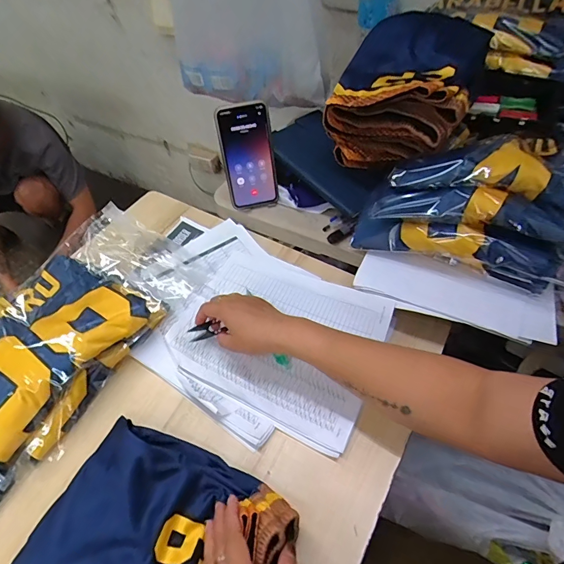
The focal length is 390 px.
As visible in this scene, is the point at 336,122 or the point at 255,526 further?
the point at 336,122

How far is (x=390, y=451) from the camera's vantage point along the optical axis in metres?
0.462

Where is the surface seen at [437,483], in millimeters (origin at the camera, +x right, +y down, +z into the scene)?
(295, 382, 737)

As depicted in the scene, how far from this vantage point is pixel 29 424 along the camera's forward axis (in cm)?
44.6

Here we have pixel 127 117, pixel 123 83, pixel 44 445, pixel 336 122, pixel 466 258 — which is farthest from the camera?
pixel 127 117

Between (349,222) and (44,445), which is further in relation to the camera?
(349,222)

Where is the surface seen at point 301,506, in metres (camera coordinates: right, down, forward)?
(0.022, 0.252, 0.434)

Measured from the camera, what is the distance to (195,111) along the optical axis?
1371mm

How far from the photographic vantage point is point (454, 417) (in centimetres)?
37.6

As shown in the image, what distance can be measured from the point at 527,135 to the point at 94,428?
72.6 centimetres

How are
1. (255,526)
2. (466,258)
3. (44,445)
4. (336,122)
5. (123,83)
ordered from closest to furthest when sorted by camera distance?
(255,526), (44,445), (466,258), (336,122), (123,83)

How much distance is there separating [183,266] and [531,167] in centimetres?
49.7

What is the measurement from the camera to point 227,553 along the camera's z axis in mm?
347

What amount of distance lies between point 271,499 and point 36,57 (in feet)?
6.976

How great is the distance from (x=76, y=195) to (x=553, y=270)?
1.606 meters

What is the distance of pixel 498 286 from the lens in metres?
0.517

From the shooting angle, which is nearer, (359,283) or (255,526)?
(255,526)

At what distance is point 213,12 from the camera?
621 millimetres

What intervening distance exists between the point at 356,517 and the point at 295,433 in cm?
10.9

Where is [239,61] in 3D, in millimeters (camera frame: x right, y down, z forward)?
(-73, -385, 668)

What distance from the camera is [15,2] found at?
61.72 inches

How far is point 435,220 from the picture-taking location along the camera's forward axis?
1.661ft

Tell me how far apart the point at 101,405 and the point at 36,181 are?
1.198 meters
